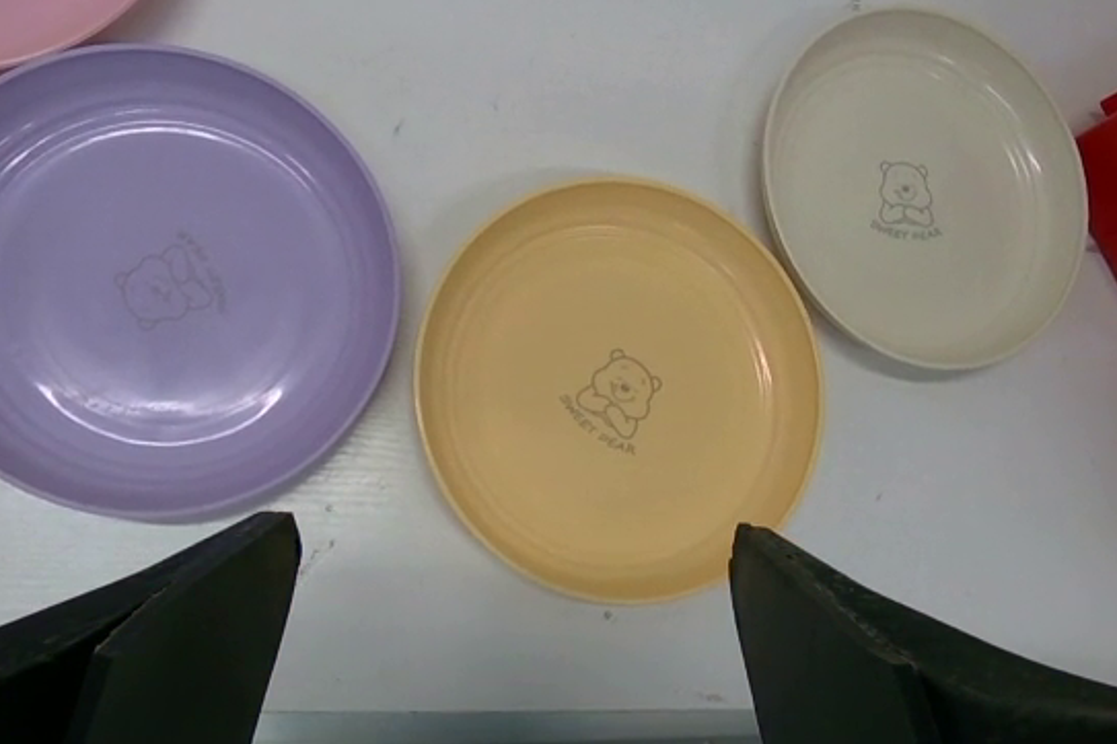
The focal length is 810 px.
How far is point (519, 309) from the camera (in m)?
0.382
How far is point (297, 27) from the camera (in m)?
0.374
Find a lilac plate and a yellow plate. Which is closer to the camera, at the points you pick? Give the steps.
Lilac plate: pixel (140, 266), depth ≈ 34.4 cm
Yellow plate: pixel (620, 366), depth ≈ 39.3 cm
Compare the depths: 34.4 < 39.3
Answer: lilac plate
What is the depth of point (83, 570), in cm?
33.4
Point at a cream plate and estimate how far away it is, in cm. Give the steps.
Position in the image: (922, 163)
Edge pixels: (799, 64), (1052, 316)
Span in pixels = sqrt((1052 - 799)^2 + (316 - 64)^2) = 357 px
Actual span ≈ 19.6 cm
Distance from the camera = focal length * actual span / span in pixels = 810 * 19.6 / 357 = 44.5 cm
